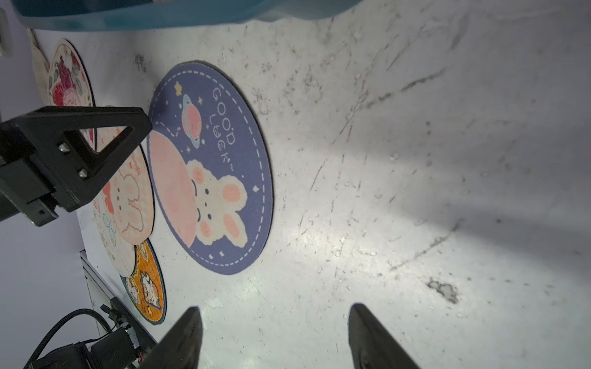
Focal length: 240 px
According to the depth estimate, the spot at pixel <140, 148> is 27 centimetres from the camera.
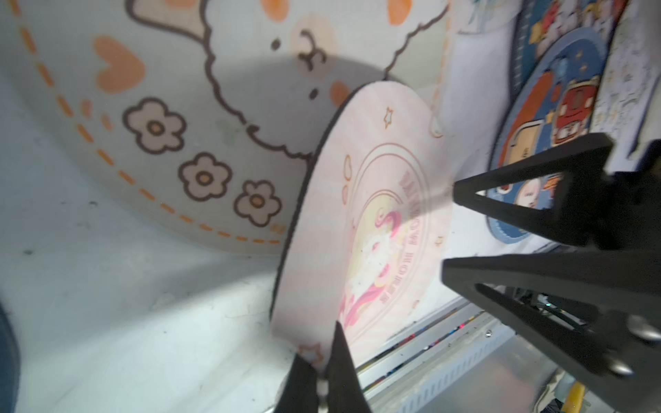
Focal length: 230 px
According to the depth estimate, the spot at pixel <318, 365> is 7 centimetres from the camera.
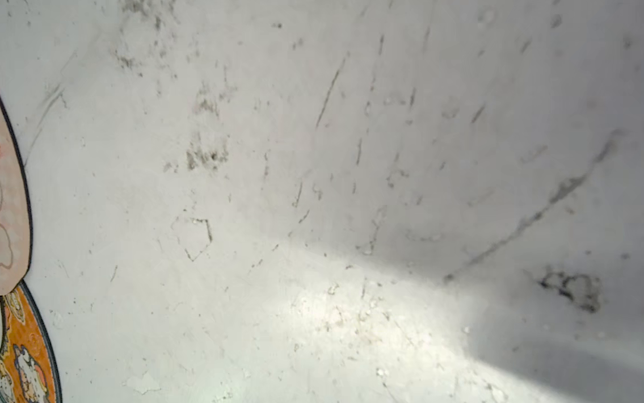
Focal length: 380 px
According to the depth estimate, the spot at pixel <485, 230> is 11 centimetres from the camera.
